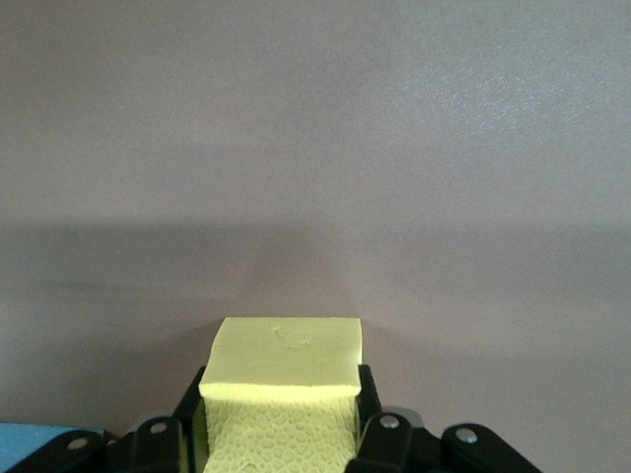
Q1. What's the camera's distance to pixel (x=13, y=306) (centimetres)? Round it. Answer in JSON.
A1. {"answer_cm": 19}

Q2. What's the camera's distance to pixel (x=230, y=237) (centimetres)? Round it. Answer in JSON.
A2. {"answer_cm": 18}

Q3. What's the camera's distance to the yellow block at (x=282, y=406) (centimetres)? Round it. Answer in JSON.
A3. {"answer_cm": 13}

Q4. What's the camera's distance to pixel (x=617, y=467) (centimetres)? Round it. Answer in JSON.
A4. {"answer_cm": 20}

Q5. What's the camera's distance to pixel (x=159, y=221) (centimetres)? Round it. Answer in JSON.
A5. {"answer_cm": 18}

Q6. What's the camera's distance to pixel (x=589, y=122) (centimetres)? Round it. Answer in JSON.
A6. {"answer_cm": 17}

